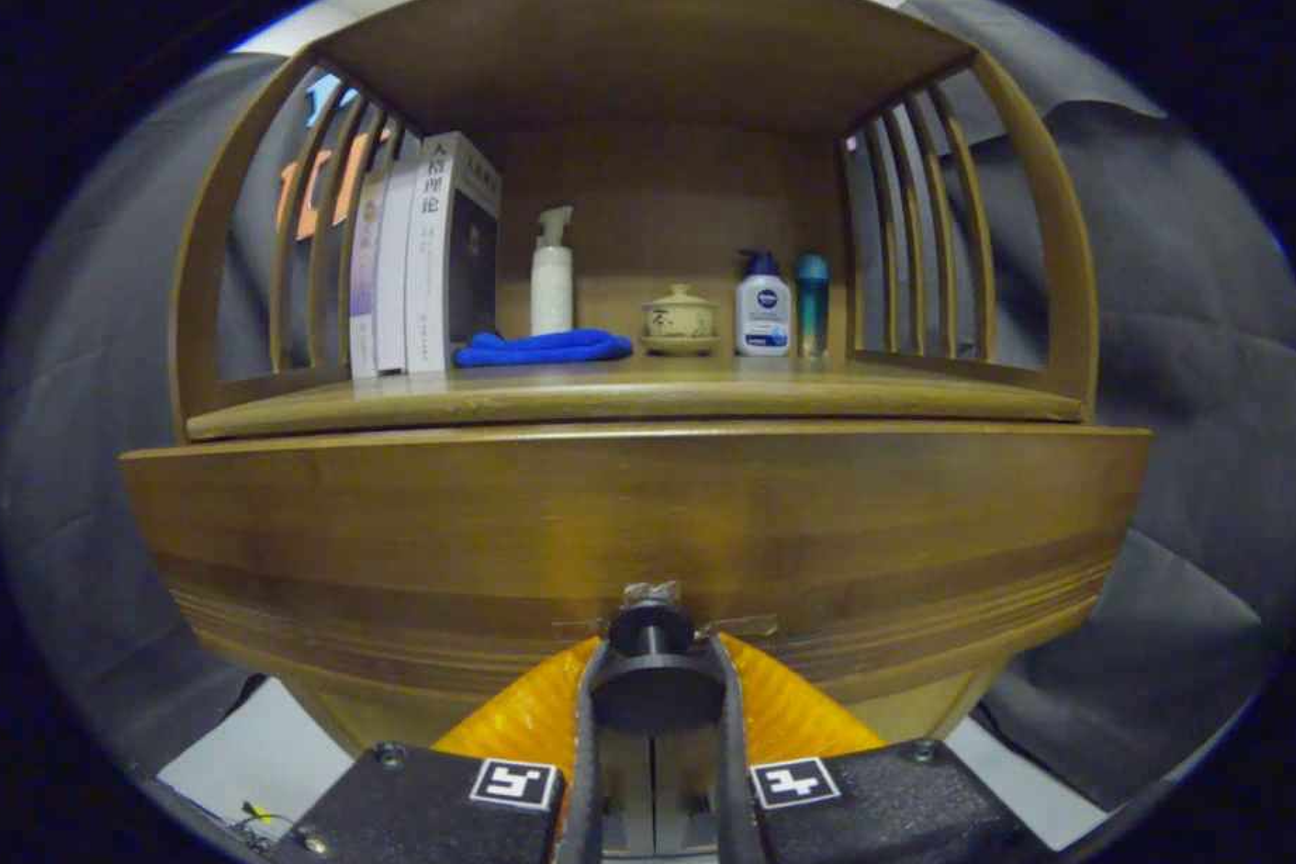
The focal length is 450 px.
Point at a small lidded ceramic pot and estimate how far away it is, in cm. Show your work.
Pixel: (680, 318)
Opposite edges: (643, 320), (716, 320)
Apparent size = 716 - 643 = 73 px
True size ≈ 7.1 cm
Depth = focal length · true size / apparent size = 450 · 7.1 / 73 = 43.8 cm
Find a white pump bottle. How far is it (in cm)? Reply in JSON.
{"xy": [761, 307], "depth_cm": 44.2}
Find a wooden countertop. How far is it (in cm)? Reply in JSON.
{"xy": [625, 396], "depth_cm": 13.2}
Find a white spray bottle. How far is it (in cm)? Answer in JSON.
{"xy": [552, 275], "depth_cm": 40.8}
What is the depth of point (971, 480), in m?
0.14
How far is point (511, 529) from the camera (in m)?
0.14
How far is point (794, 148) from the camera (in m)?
0.43
